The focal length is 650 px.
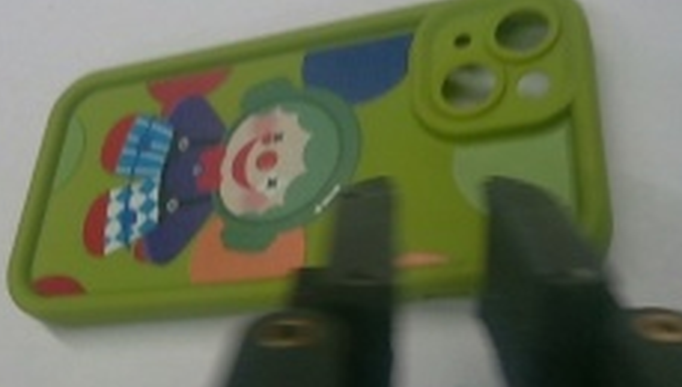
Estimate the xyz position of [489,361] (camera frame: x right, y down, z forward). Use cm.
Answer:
(3.1, 3.5, 12.9)

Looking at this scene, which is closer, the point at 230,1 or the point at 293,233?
the point at 293,233

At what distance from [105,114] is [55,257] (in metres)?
0.044

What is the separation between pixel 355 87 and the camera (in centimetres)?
16.6

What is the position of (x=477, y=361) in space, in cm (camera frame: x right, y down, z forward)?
(2.8, 3.5, 13.0)

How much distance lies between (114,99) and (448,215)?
0.109 m

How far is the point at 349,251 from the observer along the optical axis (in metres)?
0.088

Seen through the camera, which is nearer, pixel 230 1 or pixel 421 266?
pixel 421 266

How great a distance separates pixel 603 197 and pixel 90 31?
0.588 ft

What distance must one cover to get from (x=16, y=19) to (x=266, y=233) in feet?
0.512

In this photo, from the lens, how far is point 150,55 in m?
0.213

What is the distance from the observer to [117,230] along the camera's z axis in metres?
0.172

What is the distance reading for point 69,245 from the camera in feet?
0.575

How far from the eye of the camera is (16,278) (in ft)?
0.571

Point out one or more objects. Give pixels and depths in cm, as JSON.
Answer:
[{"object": "case", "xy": [254, 171], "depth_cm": 16.5}]

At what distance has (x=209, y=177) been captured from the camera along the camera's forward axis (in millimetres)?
169

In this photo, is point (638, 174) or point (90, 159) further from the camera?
point (90, 159)

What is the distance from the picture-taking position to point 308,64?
17.5cm
